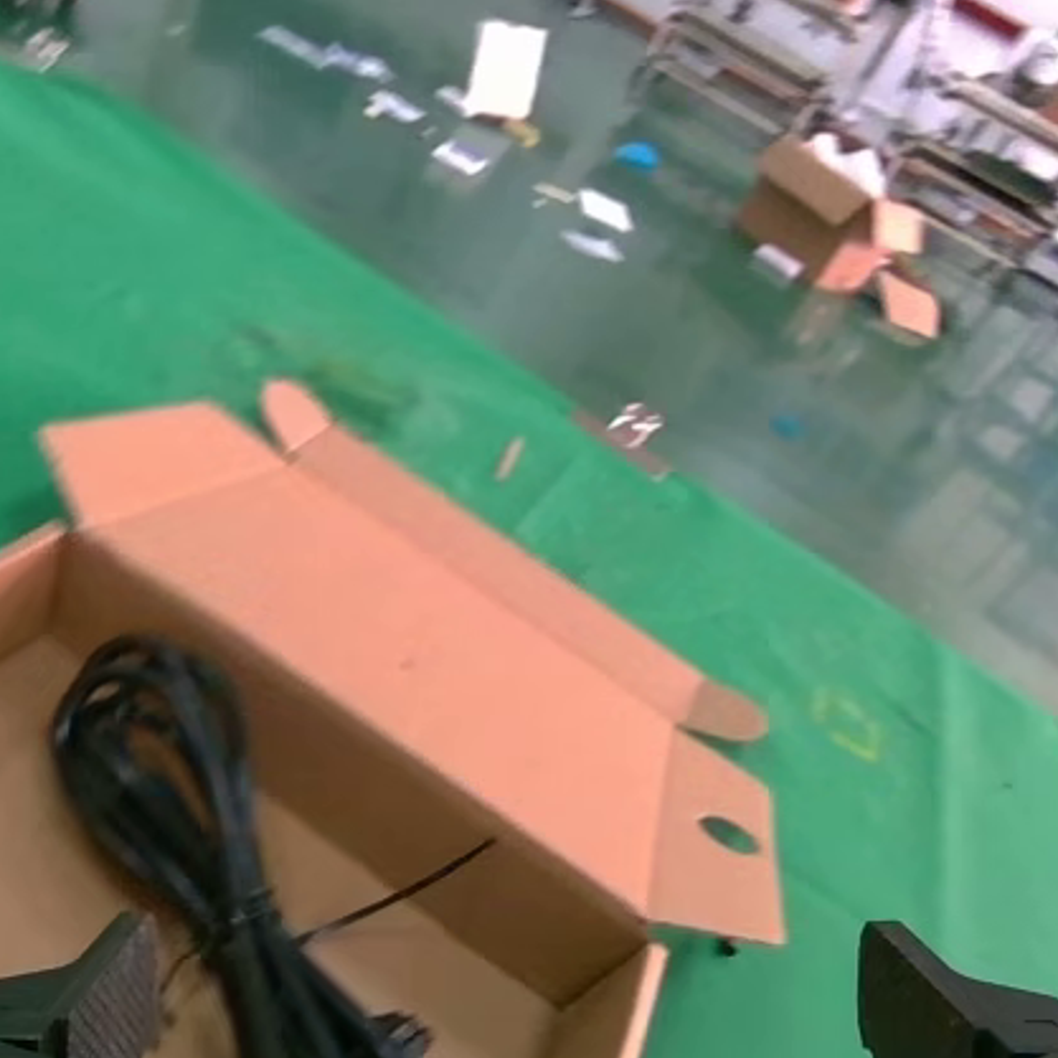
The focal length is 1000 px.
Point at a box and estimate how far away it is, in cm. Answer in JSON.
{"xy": [803, 209], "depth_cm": 408.2}
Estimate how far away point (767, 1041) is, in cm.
36.3
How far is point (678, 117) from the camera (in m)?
5.613
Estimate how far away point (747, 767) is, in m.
0.477
